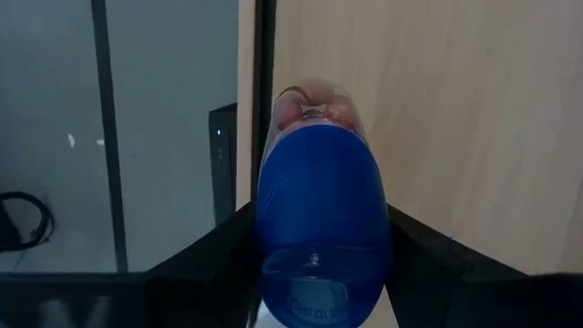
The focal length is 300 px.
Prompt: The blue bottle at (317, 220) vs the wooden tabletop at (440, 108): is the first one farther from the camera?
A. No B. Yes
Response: A

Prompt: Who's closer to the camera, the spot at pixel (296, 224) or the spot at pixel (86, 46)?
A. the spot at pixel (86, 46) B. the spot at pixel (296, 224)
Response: B

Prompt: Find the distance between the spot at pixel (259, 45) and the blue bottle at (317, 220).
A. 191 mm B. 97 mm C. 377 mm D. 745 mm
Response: A

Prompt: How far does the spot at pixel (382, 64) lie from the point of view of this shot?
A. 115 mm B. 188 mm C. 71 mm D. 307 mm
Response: B

